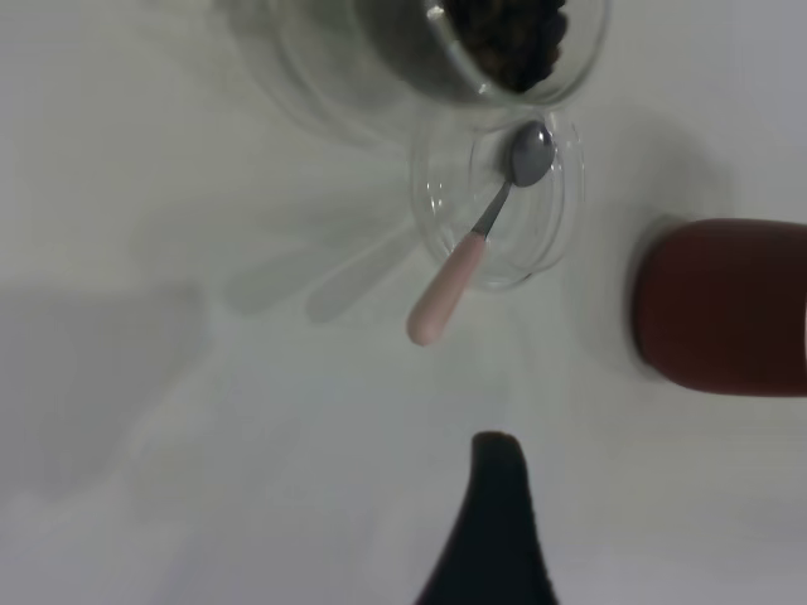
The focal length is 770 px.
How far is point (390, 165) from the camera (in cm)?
30.0
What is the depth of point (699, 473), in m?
0.483
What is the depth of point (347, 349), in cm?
28.9
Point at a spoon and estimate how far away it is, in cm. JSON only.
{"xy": [531, 150], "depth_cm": 34.6}
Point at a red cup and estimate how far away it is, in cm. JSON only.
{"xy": [721, 284], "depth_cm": 37.3}
